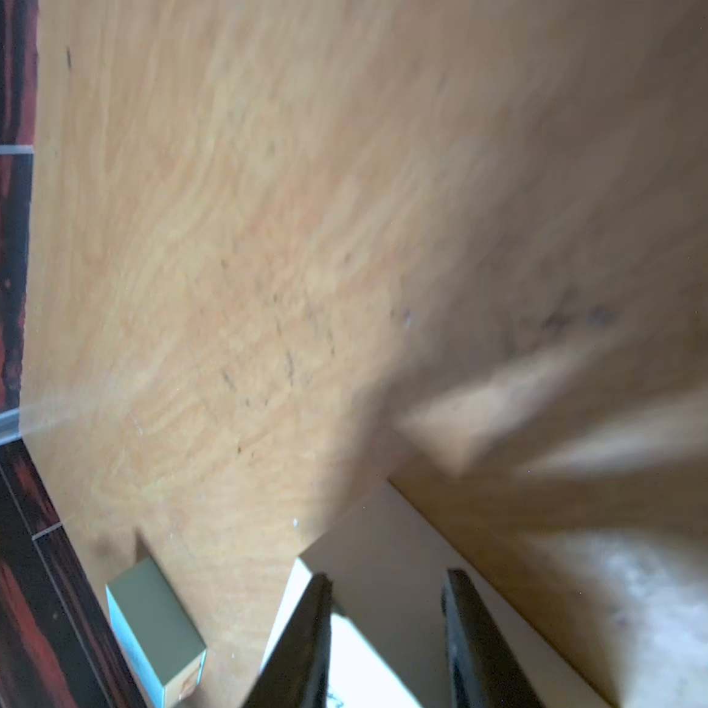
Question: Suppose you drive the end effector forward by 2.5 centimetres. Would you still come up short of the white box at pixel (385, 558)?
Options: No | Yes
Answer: No

